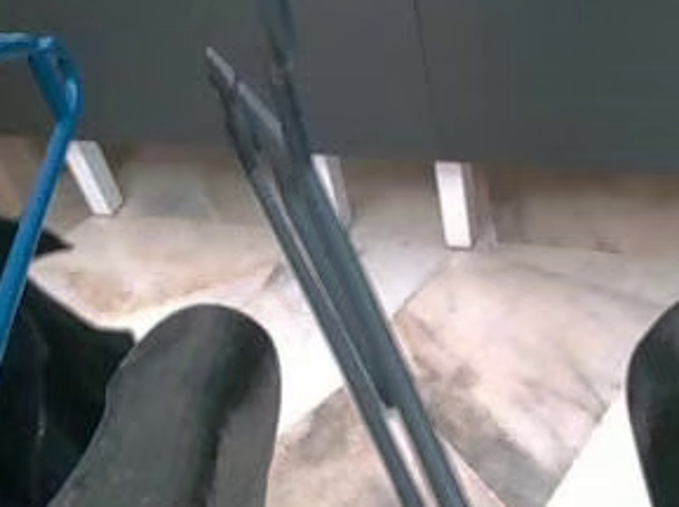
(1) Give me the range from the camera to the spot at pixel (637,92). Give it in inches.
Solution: 36.3 inches
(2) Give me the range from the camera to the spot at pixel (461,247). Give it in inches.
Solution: 49.5 inches
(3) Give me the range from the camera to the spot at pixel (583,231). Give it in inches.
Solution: 48.6 inches
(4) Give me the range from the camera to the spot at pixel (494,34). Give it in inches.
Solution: 36.8 inches
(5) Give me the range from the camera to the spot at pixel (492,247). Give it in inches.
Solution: 49.1 inches
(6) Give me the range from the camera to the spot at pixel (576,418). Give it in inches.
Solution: 40.2 inches
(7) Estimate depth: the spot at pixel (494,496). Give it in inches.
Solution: 38.3 inches
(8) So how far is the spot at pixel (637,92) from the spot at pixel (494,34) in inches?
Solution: 6.0 inches
